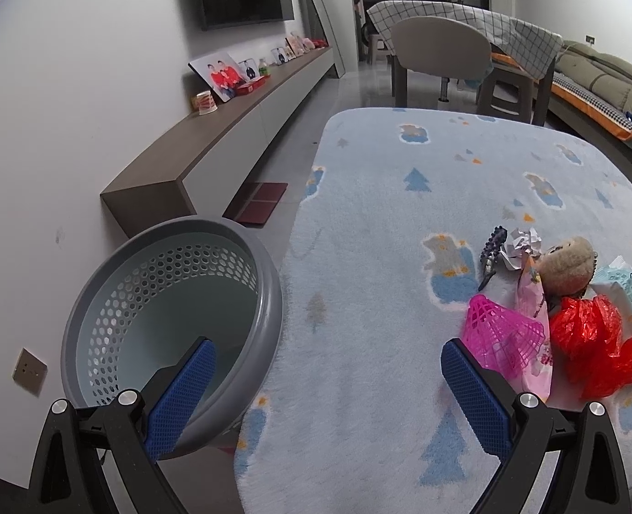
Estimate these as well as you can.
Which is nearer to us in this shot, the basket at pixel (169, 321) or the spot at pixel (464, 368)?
The spot at pixel (464, 368) is closest.

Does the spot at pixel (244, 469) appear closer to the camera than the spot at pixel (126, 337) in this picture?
yes

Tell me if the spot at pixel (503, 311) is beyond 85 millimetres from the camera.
yes

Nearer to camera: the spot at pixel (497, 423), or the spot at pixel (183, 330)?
Closer: the spot at pixel (497, 423)

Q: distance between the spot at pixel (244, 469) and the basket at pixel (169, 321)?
Around 292 millimetres, point to point.

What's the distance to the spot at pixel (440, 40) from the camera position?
Approximately 658 millimetres.

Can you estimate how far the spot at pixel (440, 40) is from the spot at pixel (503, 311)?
~953 millimetres

